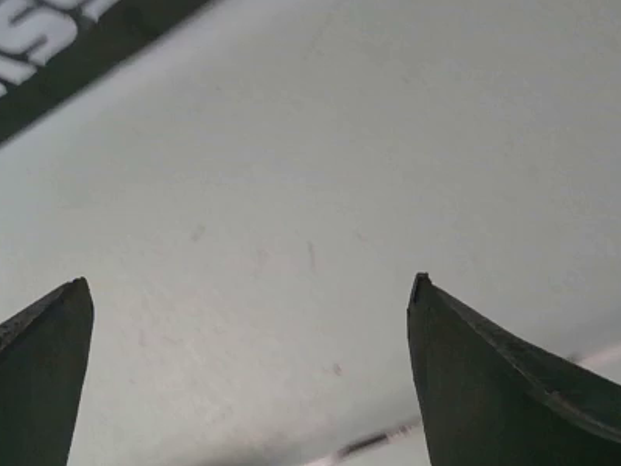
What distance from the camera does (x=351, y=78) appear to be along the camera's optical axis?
0.34 meters

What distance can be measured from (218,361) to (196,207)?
0.274ft

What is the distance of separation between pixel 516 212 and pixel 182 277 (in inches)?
6.86

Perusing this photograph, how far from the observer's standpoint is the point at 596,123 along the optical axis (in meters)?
0.31

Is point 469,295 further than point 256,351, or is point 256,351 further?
point 256,351

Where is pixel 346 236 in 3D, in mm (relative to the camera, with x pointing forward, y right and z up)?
(340, 17, -2)

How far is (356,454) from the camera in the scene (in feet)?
1.10

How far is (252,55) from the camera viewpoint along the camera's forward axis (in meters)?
0.35

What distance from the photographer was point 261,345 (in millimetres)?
351

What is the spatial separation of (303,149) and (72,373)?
0.23 m

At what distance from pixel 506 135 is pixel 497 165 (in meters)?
0.01

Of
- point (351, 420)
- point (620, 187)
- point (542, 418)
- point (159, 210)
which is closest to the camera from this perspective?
point (542, 418)

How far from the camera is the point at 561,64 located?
0.31m

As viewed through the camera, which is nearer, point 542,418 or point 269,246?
point 542,418

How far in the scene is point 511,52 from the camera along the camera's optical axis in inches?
12.60

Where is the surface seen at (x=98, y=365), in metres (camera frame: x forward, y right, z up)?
(0.376, -0.122, -0.076)

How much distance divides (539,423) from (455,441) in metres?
0.04

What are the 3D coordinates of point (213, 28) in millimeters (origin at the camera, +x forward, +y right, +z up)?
(360, -54, 111)

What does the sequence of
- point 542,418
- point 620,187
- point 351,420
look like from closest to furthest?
1. point 542,418
2. point 620,187
3. point 351,420

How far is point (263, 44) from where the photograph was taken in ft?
1.16

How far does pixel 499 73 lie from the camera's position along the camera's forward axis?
322mm

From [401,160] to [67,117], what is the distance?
0.646 ft

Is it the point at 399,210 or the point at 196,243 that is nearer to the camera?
the point at 399,210
